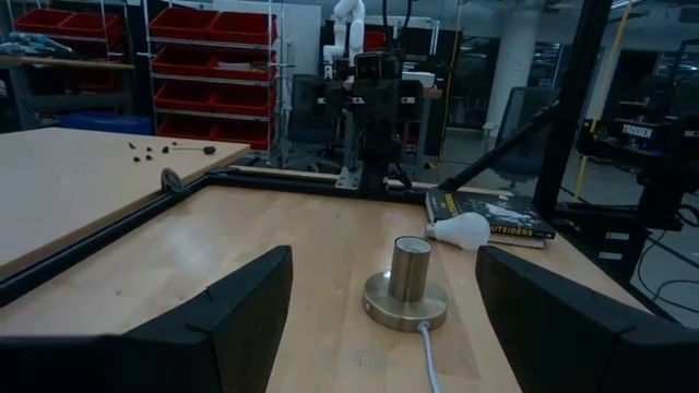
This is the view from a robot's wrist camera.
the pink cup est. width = not in frame
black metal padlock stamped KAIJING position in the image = no black metal padlock stamped KAIJING in this image
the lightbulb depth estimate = 539mm
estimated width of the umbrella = not in this picture
